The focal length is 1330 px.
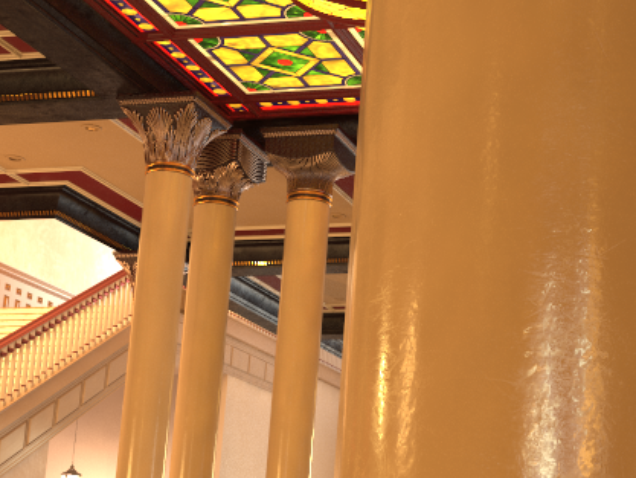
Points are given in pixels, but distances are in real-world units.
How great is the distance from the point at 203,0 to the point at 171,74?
51.5 inches

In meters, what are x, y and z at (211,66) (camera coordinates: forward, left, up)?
(10.68, 0.80, 1.32)

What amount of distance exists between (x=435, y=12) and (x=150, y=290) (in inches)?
379

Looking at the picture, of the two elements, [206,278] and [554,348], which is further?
[206,278]

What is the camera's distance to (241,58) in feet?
34.6

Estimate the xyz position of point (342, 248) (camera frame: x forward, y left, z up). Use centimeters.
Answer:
(1531, -31, -11)

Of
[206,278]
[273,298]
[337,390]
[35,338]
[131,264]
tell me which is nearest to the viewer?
[206,278]

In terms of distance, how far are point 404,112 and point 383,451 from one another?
20 centimetres

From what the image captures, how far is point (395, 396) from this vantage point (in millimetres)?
743

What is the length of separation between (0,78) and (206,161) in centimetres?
169

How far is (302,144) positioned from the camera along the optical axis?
11.0 meters

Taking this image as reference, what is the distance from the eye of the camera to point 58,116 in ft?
37.0

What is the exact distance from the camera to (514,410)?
2.26 feet

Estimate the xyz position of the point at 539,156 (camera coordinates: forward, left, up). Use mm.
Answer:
(721, -120, 45)

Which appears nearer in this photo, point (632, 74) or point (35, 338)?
point (632, 74)

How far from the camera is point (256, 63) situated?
10.6 meters

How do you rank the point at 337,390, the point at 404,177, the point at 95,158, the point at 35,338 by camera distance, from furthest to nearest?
the point at 337,390 > the point at 35,338 > the point at 95,158 > the point at 404,177

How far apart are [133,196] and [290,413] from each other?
4.55 m

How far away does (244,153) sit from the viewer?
11.3 meters

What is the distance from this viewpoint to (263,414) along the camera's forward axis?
76.1 ft

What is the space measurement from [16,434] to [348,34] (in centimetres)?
846

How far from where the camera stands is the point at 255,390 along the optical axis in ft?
75.3

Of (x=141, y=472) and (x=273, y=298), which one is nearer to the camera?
(x=141, y=472)
